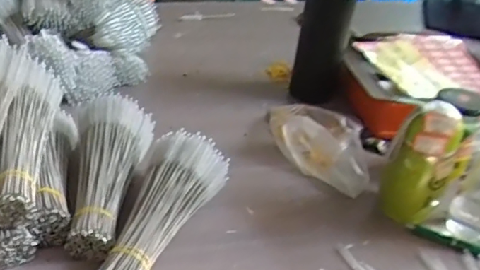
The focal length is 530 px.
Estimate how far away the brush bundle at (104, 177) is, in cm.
64.6
